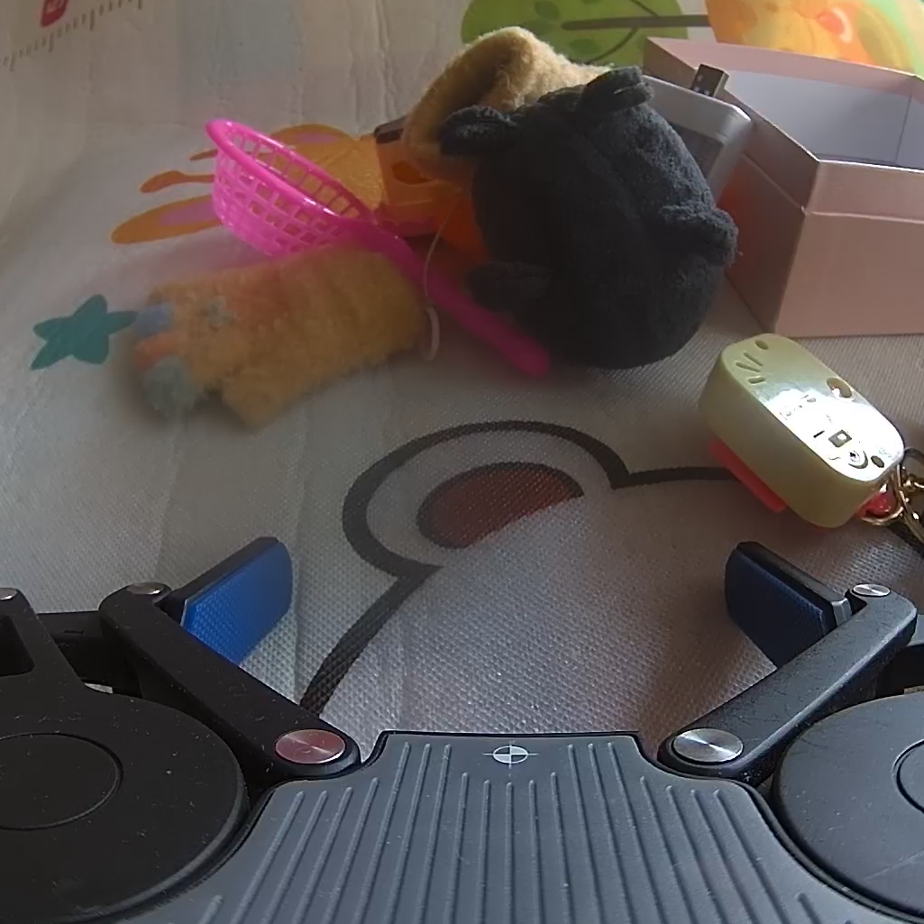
<question>Facing the camera, which way do I nudge the tan plush at pixel (507, 70) so it gets nearer the yellow fuzzy plush at pixel (272, 331), my right or left?</question>
<answer>right</answer>
<question>From the camera's view, does putting your hand on the left side of the yellow fuzzy plush at pixel (272, 331) and pushing move the yellow fuzzy plush at pixel (272, 331) toward the black plush toy at pixel (603, 229)?</question>
<answer>yes</answer>
<question>If the camera panned right, would the black plush toy at pixel (603, 229)'s distance from the centre of the view grow?</question>
<answer>no</answer>
